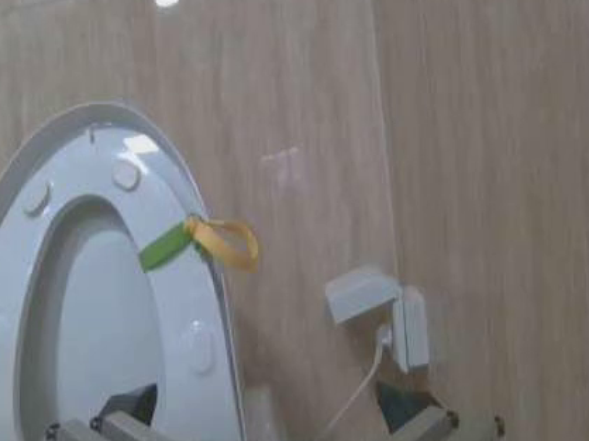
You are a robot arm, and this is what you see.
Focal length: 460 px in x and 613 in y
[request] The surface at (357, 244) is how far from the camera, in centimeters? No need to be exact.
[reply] The surface at (357, 244) sits about 85 cm away.
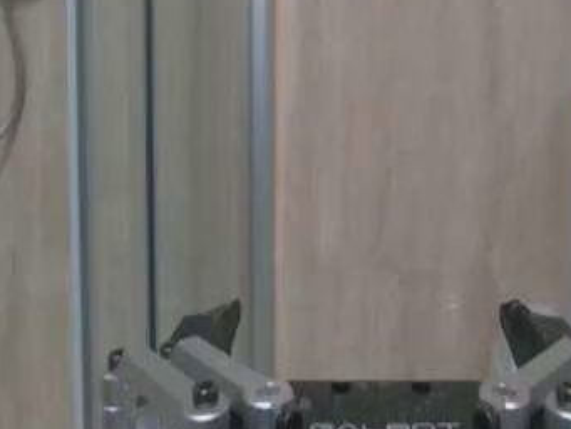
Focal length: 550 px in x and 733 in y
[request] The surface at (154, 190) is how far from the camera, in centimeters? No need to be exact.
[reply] The surface at (154, 190) sits about 50 cm away.
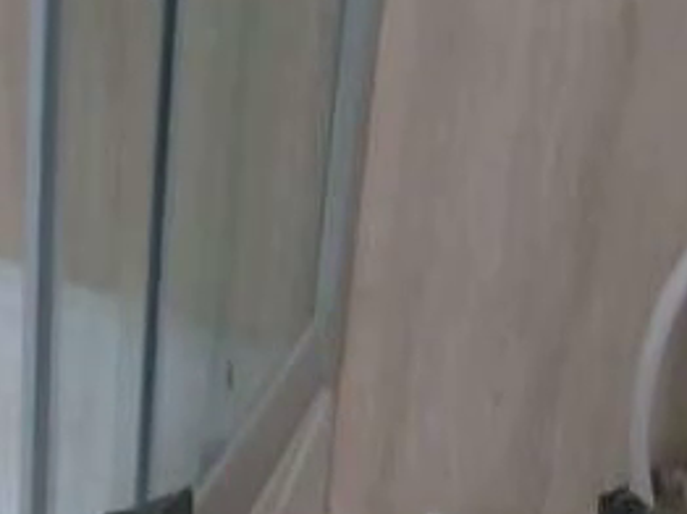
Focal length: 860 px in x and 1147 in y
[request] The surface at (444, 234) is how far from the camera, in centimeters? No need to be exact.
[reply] The surface at (444, 234) sits about 78 cm away.
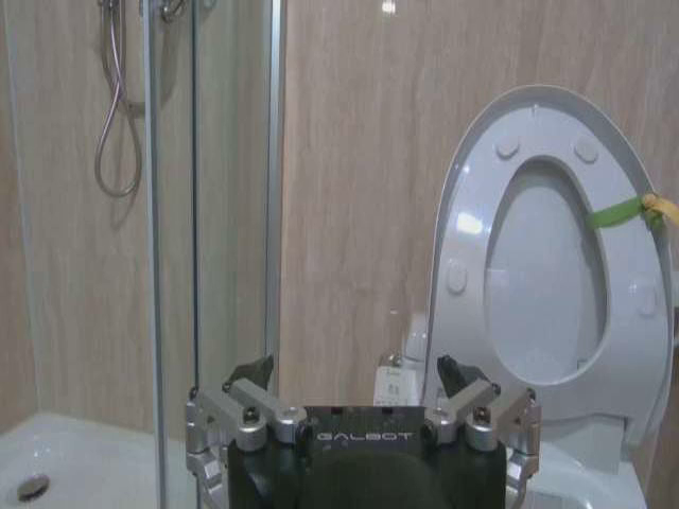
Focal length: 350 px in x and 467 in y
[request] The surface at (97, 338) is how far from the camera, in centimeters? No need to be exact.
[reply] The surface at (97, 338) sits about 111 cm away.
